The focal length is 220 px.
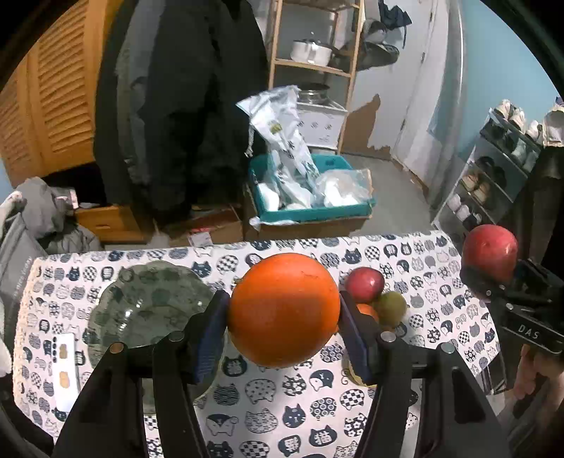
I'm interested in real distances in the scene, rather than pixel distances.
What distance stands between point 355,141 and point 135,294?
183.0 cm

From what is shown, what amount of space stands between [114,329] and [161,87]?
1.654 feet

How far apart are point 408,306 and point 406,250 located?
0.469ft

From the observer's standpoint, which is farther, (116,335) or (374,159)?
(374,159)

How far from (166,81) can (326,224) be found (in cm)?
56.8

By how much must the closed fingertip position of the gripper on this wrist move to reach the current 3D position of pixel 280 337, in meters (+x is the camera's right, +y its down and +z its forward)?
(0.000, 0.010, -0.041)

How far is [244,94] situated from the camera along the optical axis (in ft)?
1.563

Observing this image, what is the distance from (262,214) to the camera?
54.8 cm

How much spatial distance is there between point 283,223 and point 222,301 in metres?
0.457

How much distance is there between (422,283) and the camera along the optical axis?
0.421 m

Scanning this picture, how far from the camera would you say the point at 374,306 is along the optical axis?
33.1 centimetres

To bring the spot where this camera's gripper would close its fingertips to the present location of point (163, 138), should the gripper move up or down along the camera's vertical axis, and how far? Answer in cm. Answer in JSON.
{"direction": "up", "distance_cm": 26.5}

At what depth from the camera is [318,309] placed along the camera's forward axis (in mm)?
94

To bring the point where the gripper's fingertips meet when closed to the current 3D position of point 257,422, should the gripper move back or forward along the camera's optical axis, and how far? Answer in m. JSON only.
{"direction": "forward", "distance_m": 0.074}

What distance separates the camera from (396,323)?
1.021 feet

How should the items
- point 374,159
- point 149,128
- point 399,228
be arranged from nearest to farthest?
point 149,128, point 399,228, point 374,159

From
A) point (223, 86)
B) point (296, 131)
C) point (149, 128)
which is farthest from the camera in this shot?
point (296, 131)

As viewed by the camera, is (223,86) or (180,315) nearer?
(180,315)

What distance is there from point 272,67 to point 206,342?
76.0cm

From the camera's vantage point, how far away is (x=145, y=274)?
1.117 ft

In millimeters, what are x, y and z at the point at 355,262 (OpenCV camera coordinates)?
(157, 52, 430)

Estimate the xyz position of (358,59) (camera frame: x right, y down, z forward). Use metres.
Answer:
(0.305, -0.699, 0.592)

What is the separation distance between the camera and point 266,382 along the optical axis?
24.8 centimetres

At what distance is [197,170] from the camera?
60.1cm

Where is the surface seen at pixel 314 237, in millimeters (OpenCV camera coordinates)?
(102, -1, 640)

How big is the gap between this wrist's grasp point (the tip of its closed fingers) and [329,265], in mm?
301

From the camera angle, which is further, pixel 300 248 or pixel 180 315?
pixel 300 248
